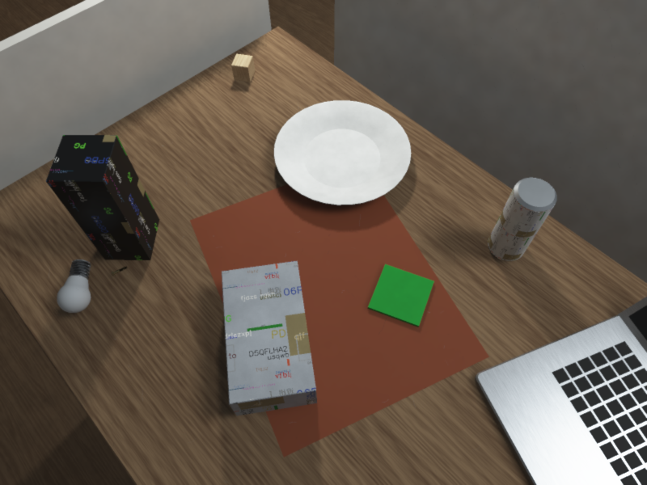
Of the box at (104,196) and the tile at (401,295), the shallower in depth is the box.
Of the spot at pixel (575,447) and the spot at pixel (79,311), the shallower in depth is the spot at pixel (575,447).
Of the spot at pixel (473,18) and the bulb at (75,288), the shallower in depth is the bulb at (75,288).
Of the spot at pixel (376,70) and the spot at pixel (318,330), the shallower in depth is the spot at pixel (318,330).
